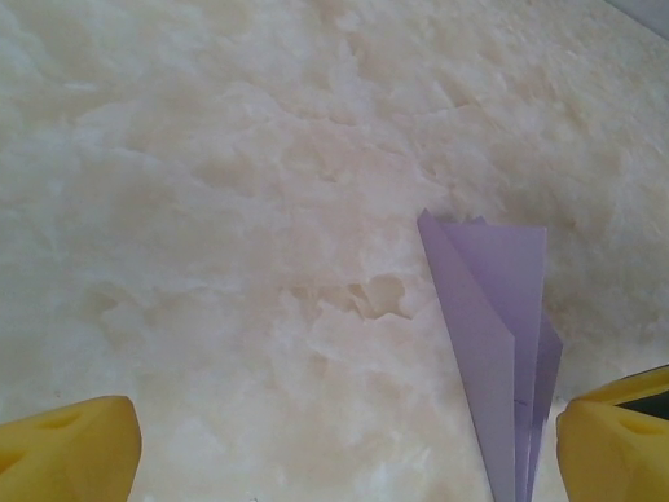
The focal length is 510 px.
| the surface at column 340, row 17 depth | 36.2cm |
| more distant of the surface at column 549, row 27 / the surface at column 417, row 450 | the surface at column 549, row 27 |
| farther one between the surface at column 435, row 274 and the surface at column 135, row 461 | the surface at column 435, row 274 |
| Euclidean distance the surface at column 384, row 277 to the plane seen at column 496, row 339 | 7.3cm |
